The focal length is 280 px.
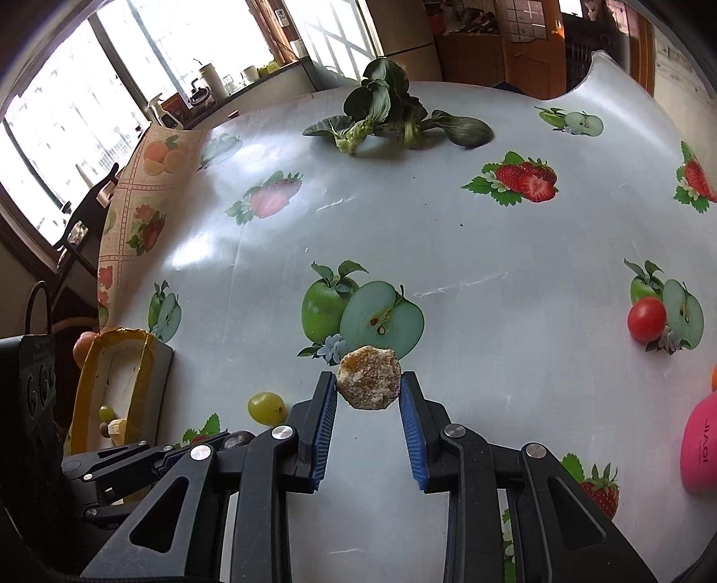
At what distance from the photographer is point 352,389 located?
0.117 m

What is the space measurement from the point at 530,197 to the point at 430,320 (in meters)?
0.142

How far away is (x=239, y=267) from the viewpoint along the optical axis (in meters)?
0.244

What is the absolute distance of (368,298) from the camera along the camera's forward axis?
0.195 m

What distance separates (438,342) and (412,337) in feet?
0.059

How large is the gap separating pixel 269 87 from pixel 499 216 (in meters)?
1.569

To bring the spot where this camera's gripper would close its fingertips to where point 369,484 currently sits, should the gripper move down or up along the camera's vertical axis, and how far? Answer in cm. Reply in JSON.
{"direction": "down", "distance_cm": 6.6}

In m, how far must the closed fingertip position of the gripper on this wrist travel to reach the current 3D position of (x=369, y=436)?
0.048

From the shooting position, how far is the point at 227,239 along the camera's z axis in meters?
0.263

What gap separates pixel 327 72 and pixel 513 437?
1777 mm

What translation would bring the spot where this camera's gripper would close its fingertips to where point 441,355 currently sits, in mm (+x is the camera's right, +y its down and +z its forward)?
(46, -7, 36)

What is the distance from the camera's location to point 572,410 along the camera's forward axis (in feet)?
0.388

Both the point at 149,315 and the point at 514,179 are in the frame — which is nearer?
the point at 514,179

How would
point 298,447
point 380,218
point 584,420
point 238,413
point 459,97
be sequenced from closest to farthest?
point 298,447
point 584,420
point 238,413
point 380,218
point 459,97

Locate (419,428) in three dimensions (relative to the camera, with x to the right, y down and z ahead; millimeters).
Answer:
(17, 38, 82)

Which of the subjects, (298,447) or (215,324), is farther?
(215,324)

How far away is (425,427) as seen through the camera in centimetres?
8.2

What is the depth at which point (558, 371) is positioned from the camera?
0.133m

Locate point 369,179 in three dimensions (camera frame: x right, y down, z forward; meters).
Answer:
(0.004, -0.124, 0.245)

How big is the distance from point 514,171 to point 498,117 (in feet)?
0.365

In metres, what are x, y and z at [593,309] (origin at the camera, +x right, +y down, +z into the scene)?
(0.153, 0.000, 0.139)

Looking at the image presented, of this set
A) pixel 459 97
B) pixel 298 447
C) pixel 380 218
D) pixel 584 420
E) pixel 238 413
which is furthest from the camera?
pixel 459 97

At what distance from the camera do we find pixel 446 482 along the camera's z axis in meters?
0.066

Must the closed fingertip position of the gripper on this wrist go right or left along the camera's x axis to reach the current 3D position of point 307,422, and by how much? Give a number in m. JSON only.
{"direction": "left", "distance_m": 0.021}

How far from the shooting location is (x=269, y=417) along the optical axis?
6.60 inches

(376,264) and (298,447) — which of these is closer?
(298,447)

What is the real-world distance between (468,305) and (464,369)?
43mm
